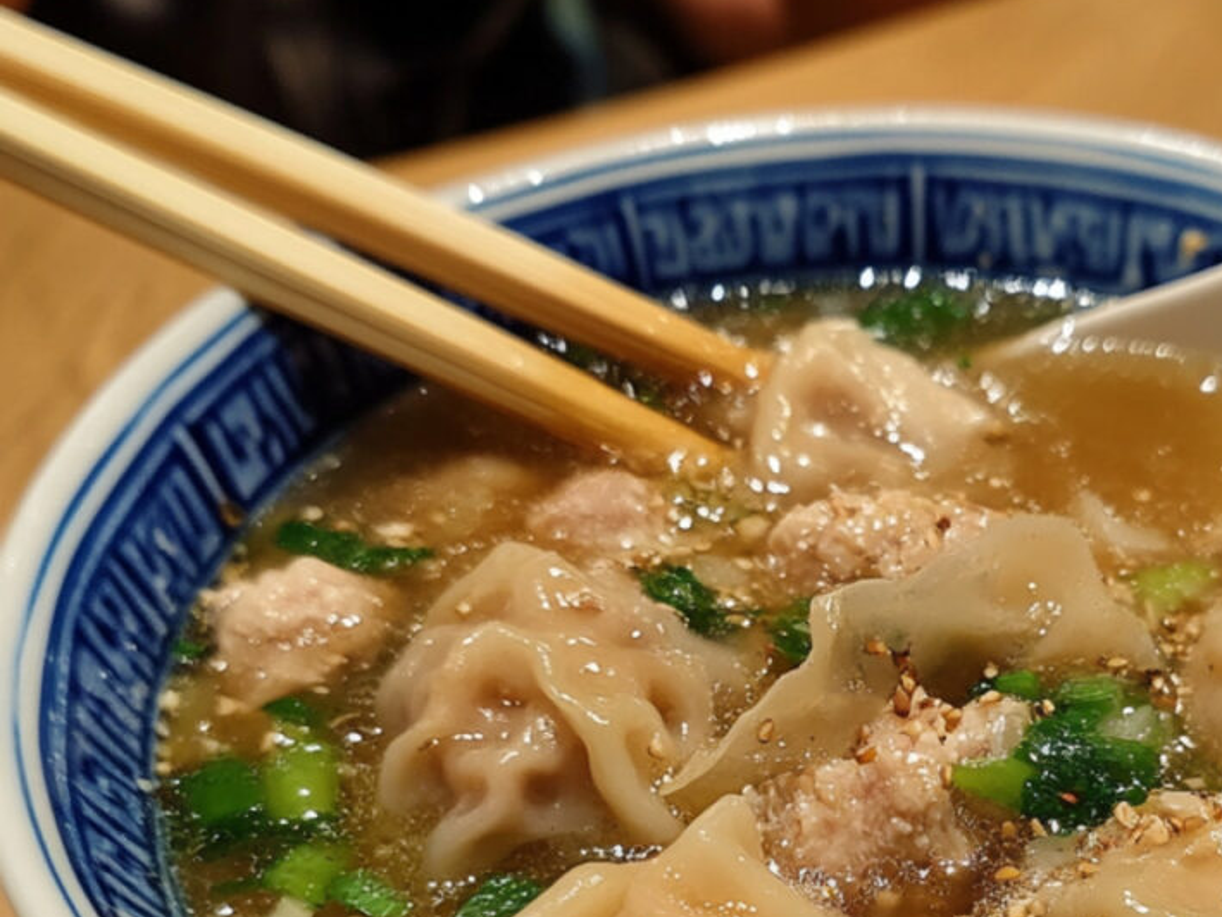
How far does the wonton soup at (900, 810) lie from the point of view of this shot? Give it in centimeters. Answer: 26.1 centimeters
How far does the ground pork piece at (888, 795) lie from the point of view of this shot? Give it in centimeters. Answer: 26.2 centimeters
